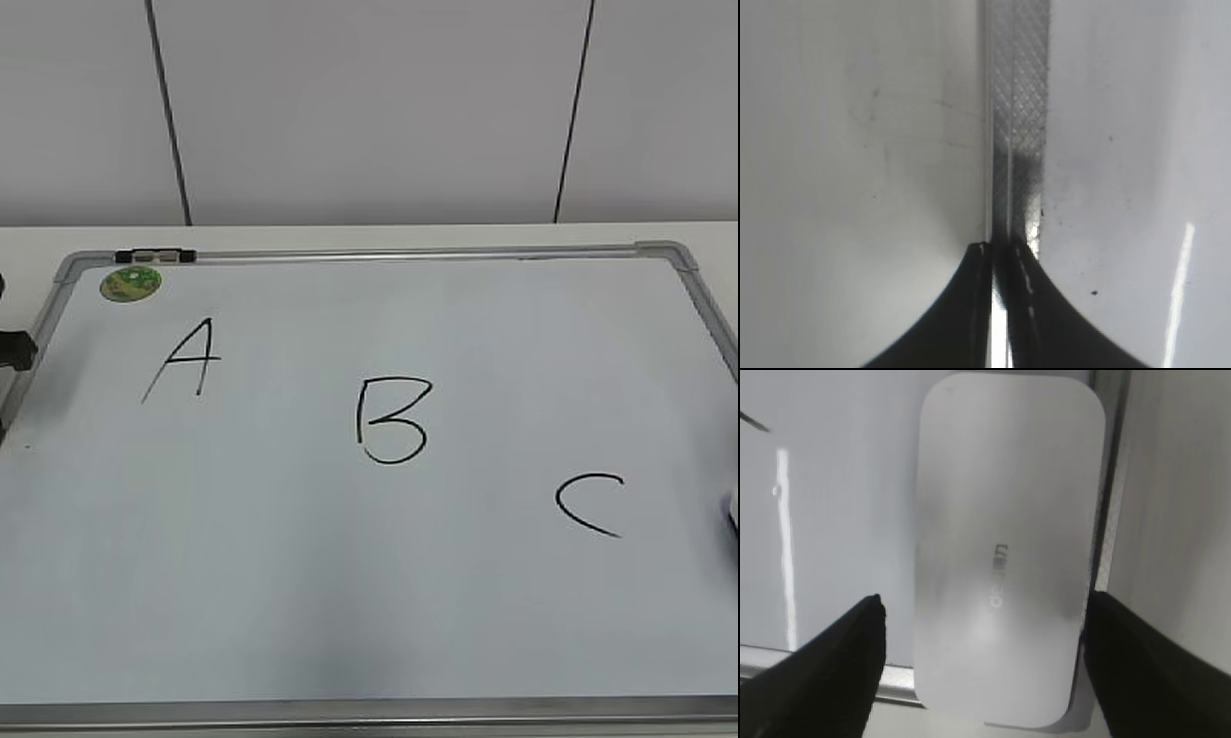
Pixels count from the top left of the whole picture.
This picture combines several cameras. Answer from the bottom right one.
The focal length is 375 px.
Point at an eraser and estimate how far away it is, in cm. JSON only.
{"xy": [1009, 546], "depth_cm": 13.4}
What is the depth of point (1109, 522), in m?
0.16
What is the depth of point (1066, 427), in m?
0.13
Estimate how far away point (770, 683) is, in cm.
7.2
